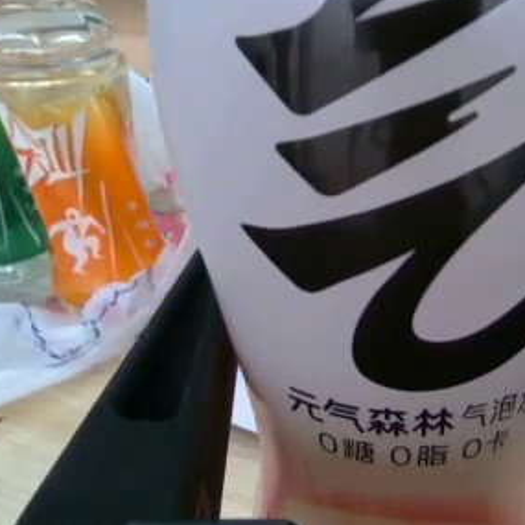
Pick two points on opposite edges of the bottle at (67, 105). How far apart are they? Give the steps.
Physical size ≈ 6.4 cm
Opposite edges: (7, 126), (127, 86)
Apparent size = √((127 − 7)² + (126 − 86)²) = 126 px
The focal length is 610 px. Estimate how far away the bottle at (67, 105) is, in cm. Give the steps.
Distance from the camera = focal length × physical size ÷ apparent size = 610 × 6.4 ÷ 126 = 31.0 cm
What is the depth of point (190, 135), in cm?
7.2
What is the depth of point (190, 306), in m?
0.100
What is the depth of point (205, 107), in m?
0.068
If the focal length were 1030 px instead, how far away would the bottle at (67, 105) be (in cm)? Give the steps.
Distance from the camera = focal length × physical size ÷ apparent size = 1030 × 6.4 ÷ 126 = 52.3 cm
